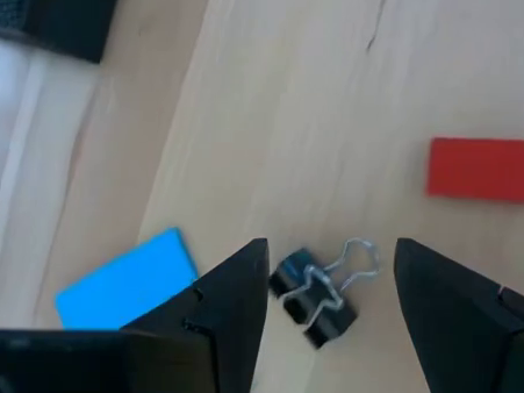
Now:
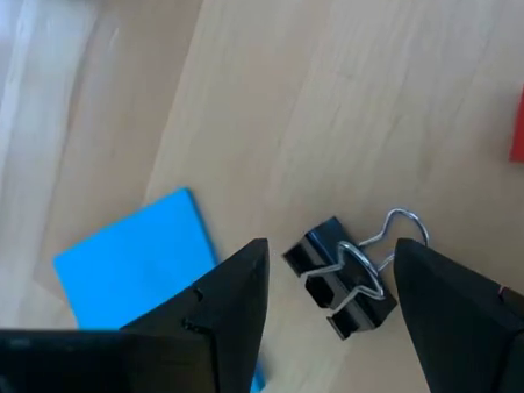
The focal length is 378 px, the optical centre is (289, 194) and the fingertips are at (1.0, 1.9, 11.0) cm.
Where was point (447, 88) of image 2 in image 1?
[378, 141]
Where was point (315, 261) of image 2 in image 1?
[289, 284]
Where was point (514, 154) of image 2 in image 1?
[430, 188]
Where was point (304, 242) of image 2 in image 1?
[280, 269]
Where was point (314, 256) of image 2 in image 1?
[288, 281]
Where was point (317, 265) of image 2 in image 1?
[291, 288]
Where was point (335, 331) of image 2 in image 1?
[309, 344]
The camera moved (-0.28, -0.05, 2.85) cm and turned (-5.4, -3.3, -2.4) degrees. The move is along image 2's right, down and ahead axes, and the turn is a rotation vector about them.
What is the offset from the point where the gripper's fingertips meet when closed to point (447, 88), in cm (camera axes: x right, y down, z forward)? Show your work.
In image 1: (378, 141)
Lens distortion: small
Without the rotation = (378, 141) rotated by (5.4, 3.3, 2.4) degrees = (406, 107)
Parallax in x = 406 − 447 = -41 px
Pixels from centre = 406 − 289 = 117 px
Depth = (focal length × move right − pixels from centre × move ahead) / parallax = (378 × (-0.28) − 117 × 2.85) / (-41) = (-105.84 − 333.45) / (-41) = -439.29 / (-41) = 10.7 cm
Right of the camera = (x − centre x) × depth / focal length = (447 − 289) × 10.7 / 378 = 4.5 cm
Down from the camera = (y − centre y) × depth / focal length = (88 − 194) × 10.7 / 378 = -3.0 cm
From the fingertips = (right, down, depth) − fingertips = (4.5, -3.0, 10.7) − (1.0, 1.9, 11.0) = (3.5, -4.9, -0.3) cm
Between the fingers? no
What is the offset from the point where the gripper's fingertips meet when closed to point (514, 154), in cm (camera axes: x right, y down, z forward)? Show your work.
In image 1: (430, 188)
Lens distortion: small
Without the rotation = (430, 188) rotated by (5.4, 3.3, 2.4) degrees = (457, 158)
Parallax in x = 457 − 514 = -57 px
Pixels from centre = 457 − 289 = 168 px
Depth = (focal length × move right − pixels from centre × move ahead) / parallax = (378 × (-0.28) − 168 × 2.85) / (-57) = (-105.84 − 478.8) / (-57) = -584.64 / (-57) = 10.3 cm
Right of the camera = (x − centre x) × depth / focal length = (514 − 289) × 10.3 / 378 = 6.1 cm
Down from the camera = (y − centre y) × depth / focal length = (154 − 194) × 10.3 / 378 = -1.1 cm
From the fingertips = (right, down, depth) − fingertips = (6.1, -1.1, 10.3) − (1.0, 1.9, 11.0) = (5.1, -3.0, -0.7) cm
Between the fingers? no
